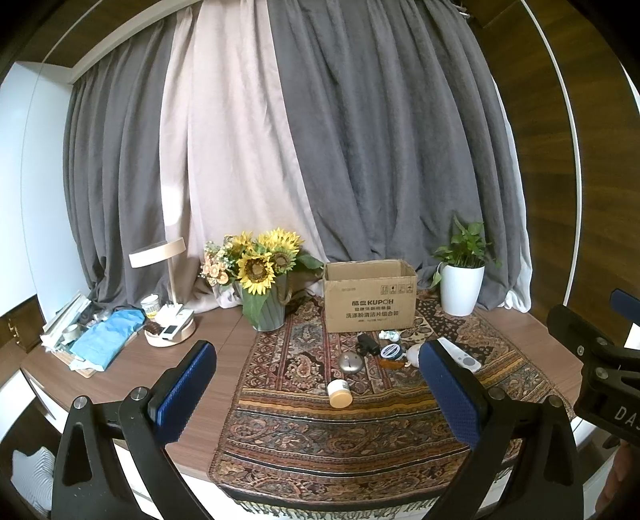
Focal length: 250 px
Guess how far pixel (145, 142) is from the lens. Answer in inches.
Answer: 23.9 inches.
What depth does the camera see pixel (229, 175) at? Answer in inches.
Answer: 26.1 inches.
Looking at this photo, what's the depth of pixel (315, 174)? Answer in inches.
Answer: 27.0 inches.
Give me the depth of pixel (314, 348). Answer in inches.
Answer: 22.5 inches.
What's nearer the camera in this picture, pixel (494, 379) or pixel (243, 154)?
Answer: Pixel (494, 379).
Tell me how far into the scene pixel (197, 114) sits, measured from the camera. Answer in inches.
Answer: 22.8 inches.
